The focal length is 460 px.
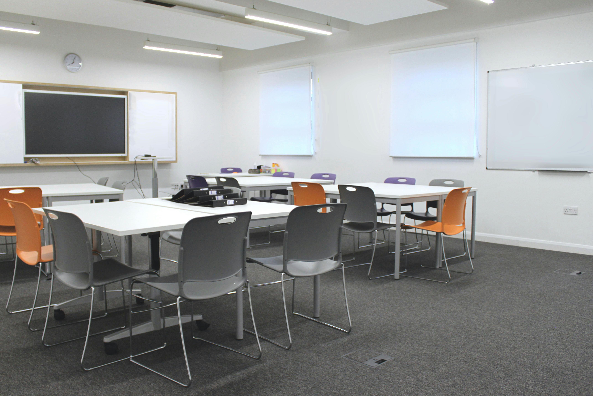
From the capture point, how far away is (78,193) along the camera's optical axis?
451cm

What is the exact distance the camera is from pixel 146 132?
8755 millimetres

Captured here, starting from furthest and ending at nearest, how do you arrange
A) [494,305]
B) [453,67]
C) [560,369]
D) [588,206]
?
[453,67] > [588,206] > [494,305] > [560,369]

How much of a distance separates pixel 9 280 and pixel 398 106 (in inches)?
217

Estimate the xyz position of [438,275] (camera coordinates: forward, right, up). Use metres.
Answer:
(4.45, 1.37, -0.75)

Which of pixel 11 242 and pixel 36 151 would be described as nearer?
pixel 11 242

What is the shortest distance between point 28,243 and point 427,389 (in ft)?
8.63

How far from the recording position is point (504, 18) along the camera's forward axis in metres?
5.83

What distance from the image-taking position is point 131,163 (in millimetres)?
8735

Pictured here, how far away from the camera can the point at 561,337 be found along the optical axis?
2941 millimetres

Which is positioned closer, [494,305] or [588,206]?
[494,305]

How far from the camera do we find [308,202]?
4823 mm

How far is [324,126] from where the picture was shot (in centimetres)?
811

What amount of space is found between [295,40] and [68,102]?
403 cm

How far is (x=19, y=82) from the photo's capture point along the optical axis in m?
7.30

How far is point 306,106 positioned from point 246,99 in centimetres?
172

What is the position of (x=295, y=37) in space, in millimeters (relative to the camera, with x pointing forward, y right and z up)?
(7567, -22, 2665)

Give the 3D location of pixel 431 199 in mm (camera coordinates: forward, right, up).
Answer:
(4606, 1351, -15)

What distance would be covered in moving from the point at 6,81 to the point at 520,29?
754cm

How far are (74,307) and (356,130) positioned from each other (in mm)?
5320

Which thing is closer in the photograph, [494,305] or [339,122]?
[494,305]

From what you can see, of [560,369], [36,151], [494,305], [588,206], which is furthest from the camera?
[36,151]

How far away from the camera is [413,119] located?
6853mm
